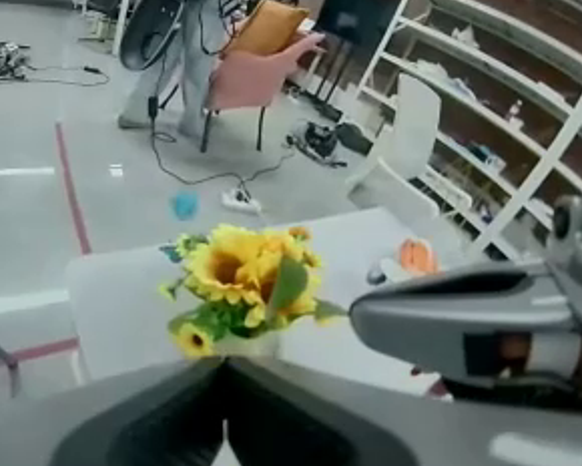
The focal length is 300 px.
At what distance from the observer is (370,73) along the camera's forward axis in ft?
10.380

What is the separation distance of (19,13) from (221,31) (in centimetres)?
387.2

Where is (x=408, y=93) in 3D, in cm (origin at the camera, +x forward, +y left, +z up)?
(107.9, -45.9, 51.1)

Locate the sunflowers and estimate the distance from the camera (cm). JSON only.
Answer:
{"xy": [239, 280], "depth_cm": 30.1}

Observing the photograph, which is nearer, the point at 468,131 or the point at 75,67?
the point at 75,67

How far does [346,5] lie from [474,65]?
1717 mm

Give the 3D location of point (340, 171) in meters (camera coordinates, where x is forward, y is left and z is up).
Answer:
(2.435, -0.401, 0.485)

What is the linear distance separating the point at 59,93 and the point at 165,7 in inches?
37.46

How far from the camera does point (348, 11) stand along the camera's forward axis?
10.887 feet

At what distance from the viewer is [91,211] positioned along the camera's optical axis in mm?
958

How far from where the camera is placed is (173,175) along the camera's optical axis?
1.364 meters

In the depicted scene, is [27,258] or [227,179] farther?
[227,179]

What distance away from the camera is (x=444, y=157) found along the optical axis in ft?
10.587

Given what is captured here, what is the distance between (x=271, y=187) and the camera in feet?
5.632

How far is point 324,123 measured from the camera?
3.428 m

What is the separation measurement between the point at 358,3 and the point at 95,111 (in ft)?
11.208

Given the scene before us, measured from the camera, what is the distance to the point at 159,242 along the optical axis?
1.029 m

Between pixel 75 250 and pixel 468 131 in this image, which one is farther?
pixel 468 131
